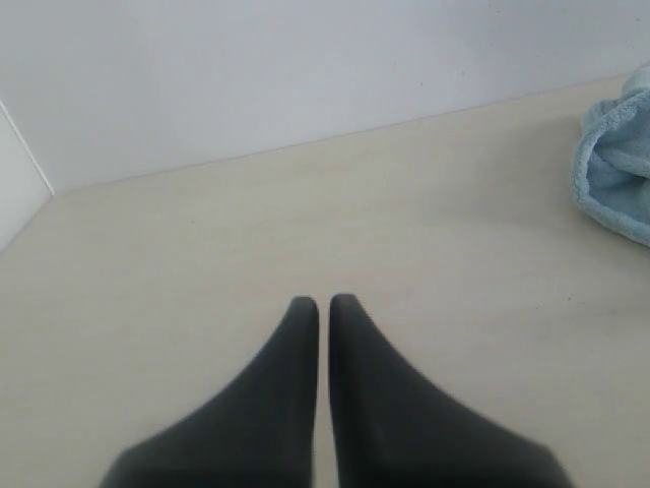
Input: Which way is the towel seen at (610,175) from the fingertips, left or right, and how far? Use centimeters.
Output: 24.0 centimetres right
Input: tcp to the towel along the approach axis, how far
Use centimeters.
Output: about 31.0 centimetres
